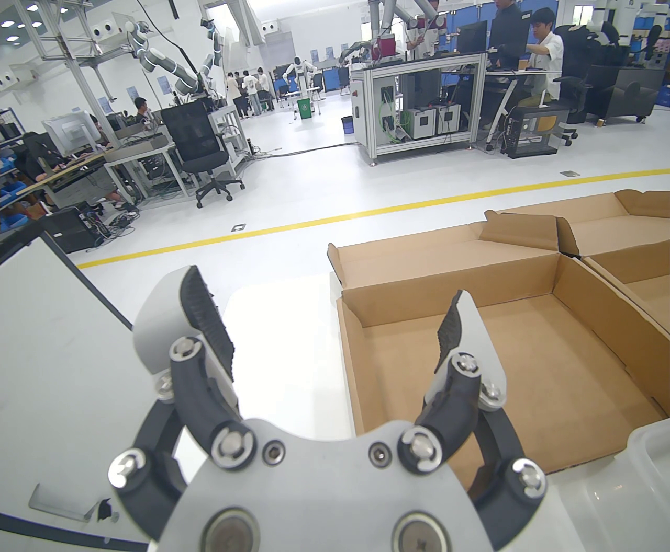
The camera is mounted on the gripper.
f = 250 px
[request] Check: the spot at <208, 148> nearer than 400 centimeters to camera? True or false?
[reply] True
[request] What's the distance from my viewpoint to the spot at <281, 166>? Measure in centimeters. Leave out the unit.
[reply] 354
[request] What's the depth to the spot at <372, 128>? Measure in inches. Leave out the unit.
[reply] 108
